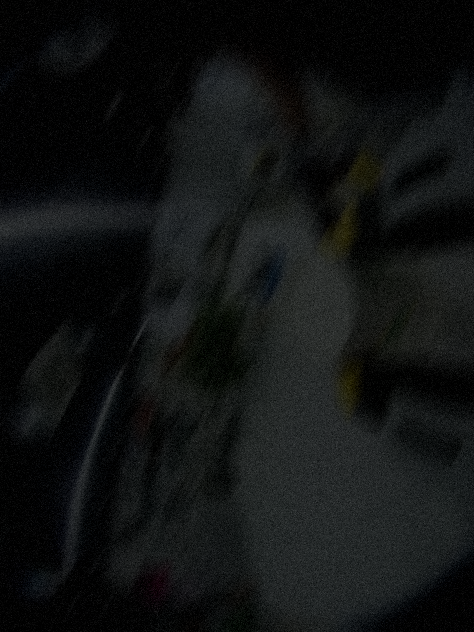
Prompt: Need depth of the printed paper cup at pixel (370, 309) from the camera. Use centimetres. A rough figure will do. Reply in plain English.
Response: The depth is 8 cm.

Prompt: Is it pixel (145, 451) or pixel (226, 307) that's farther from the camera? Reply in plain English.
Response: My answer is pixel (145, 451).

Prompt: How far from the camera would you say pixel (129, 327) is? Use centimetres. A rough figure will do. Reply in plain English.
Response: Roughly 534 cm.

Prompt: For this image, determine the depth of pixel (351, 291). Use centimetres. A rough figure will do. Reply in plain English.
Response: Roughly 7 cm.

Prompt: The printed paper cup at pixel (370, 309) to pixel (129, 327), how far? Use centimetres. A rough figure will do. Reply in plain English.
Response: 608 cm

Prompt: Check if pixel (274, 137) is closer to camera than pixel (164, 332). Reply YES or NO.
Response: YES

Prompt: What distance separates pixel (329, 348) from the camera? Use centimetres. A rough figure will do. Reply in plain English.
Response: Around 8 cm.

